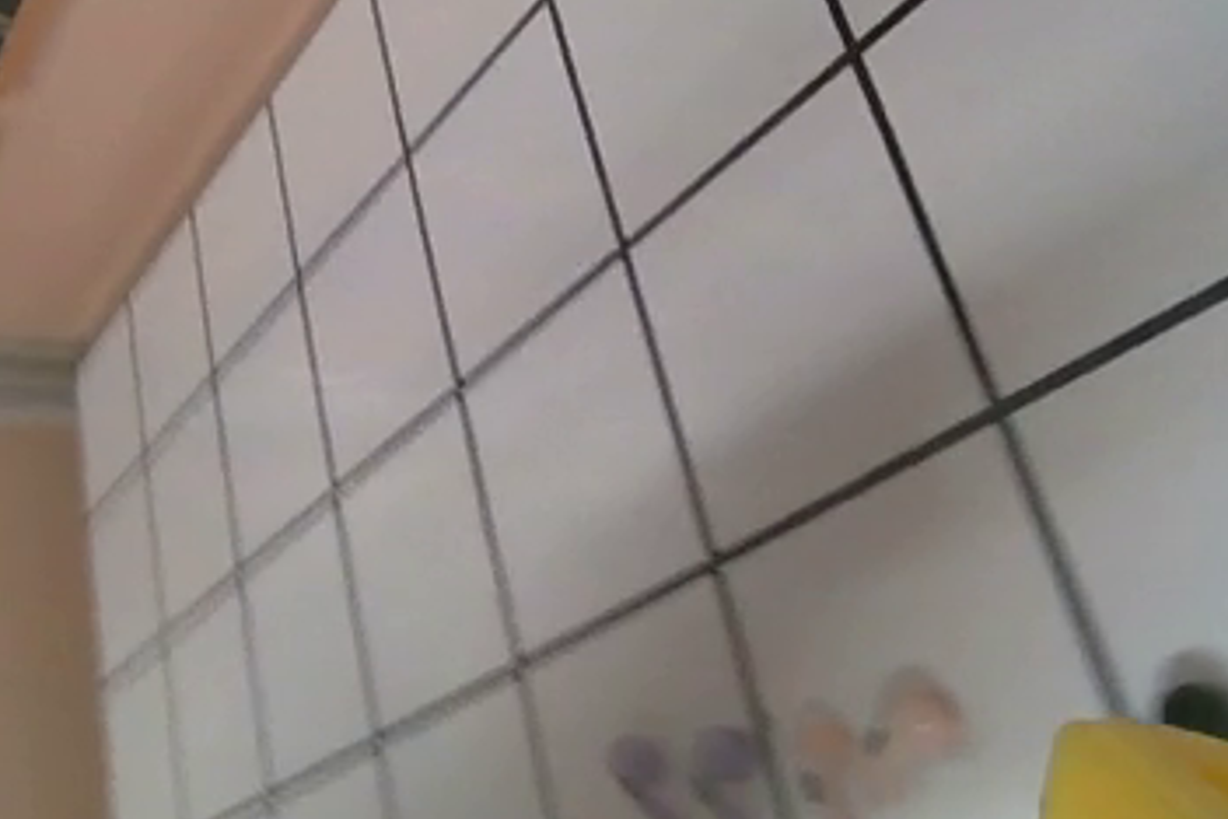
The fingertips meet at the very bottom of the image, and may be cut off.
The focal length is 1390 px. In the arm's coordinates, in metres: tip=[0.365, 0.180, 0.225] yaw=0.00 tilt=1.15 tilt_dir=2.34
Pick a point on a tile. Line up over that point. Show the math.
Tile: pixel (1152, 12)
Going straight down, the gripper lands: right of the image
Gap right in the image ≈ -0.064 m
Gap up in the image ≈ 0.135 m
Image right, in the arm's axes = (cos(yaw), sin(yaw)) = (cos(0.00), sin(0.00)) = (1.000, 0.000)
Image up, in the arm's axes = (-sin(yaw), cos(yaw)) = (0.000, 1.000)
Move = gap right × image right + gap up × image up = -0.064 × (1.000, 0.000) + 0.135 × (0.000, 1.000) = (-0.064, 0.135) m
Target = tip + move = (0.365, 0.180) + (-0.064, 0.135) = (0.301, 0.315) m
Length of the move = √((-0.064)² + 0.135²) = 0.149 m
Lined up before moving (within 0.02 m)? 0.149 ≥ 0.02, so no
